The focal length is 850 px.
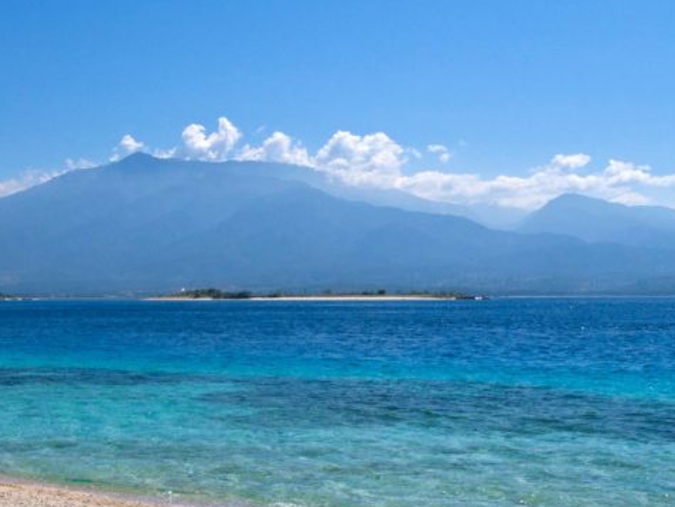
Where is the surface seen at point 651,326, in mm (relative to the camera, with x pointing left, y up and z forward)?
(-24652, -5866, 69216)

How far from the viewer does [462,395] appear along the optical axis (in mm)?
25368

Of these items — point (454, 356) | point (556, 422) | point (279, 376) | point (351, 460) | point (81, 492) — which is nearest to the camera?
point (81, 492)

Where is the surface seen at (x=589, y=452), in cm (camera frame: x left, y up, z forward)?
(-484, -387, 1675)

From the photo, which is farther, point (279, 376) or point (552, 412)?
point (279, 376)

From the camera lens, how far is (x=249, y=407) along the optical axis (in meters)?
23.3

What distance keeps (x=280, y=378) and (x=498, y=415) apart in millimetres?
10967

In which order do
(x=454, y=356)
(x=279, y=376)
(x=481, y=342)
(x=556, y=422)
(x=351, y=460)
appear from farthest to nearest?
(x=481, y=342)
(x=454, y=356)
(x=279, y=376)
(x=556, y=422)
(x=351, y=460)

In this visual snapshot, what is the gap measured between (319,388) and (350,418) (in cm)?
647

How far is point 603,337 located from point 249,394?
34042 mm

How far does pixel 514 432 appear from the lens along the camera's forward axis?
62.2 feet

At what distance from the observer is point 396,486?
45.5ft

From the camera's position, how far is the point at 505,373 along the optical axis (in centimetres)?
3208

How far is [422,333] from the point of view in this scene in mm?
58835

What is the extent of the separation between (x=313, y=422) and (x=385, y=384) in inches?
331

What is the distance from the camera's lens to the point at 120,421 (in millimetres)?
20616

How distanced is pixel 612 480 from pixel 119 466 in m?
8.66

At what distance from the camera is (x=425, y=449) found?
1694cm

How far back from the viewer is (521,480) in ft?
46.7

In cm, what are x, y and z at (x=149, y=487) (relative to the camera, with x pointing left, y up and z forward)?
(314, -391, 1385)

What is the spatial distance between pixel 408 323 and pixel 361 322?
15.4ft

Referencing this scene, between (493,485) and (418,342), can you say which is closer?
(493,485)

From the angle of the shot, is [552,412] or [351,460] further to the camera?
[552,412]
